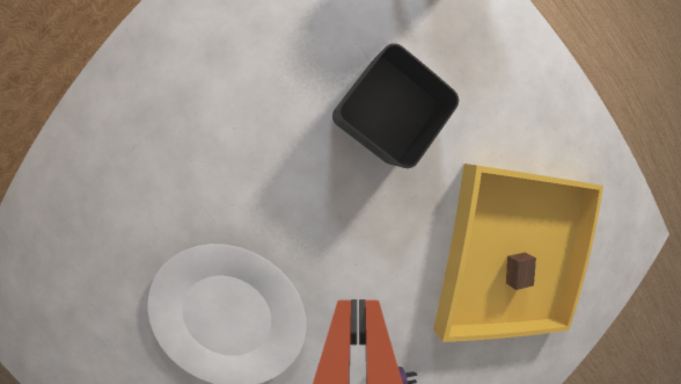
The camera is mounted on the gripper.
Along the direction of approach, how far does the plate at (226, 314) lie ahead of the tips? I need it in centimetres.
20.0
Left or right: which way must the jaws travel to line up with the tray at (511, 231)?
right
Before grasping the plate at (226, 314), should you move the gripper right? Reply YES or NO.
NO
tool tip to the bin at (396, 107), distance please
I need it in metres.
0.310
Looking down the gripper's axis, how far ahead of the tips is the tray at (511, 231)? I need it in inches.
11.3
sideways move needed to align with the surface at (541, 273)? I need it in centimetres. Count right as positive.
26.3
